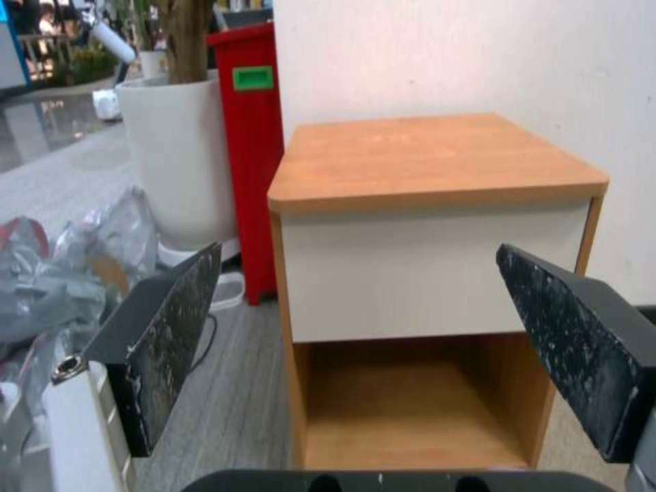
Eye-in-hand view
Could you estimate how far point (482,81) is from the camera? 66.5 centimeters, roughly.
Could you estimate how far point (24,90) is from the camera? 483.3 centimeters, roughly.
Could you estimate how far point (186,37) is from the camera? 95.8 centimeters, roughly.
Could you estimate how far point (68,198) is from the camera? 181.4 centimeters, roughly.
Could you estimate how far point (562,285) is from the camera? 9.0 centimeters, roughly.
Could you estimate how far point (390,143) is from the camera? 51.9 centimeters, roughly.
